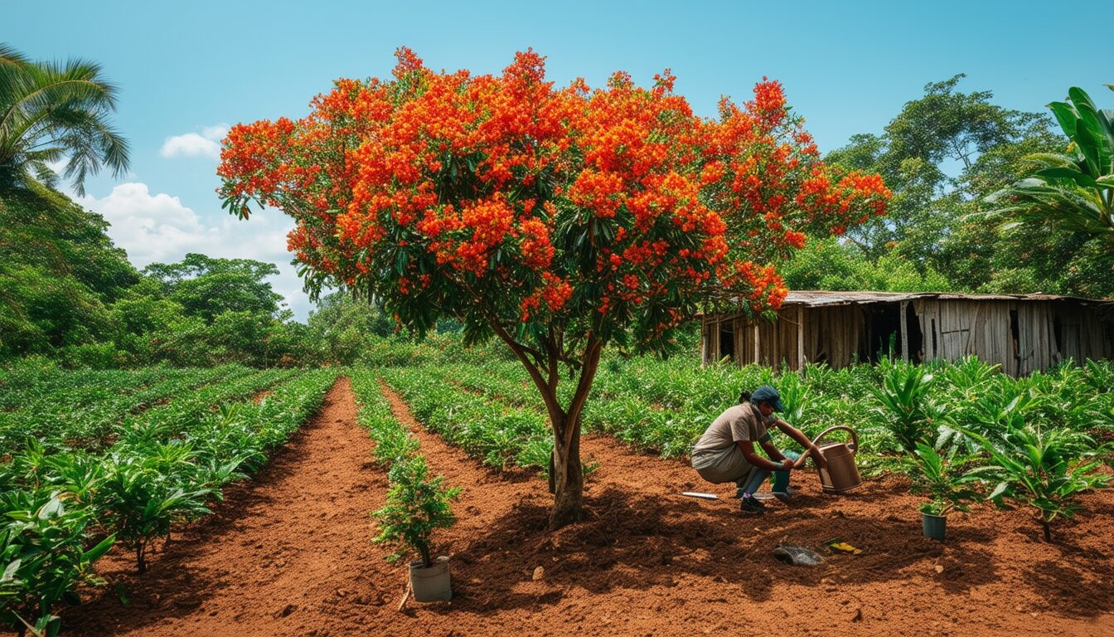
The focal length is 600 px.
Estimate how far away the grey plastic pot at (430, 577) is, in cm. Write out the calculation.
Edge pixels: (439, 556), (439, 602)
Actual span ~ 31.4 cm
Span in pixels = 602 - 556 = 46 px
Distance from the camera = focal length * actual span / span in pixels = 600 * 31.4 / 46 = 409.6 cm
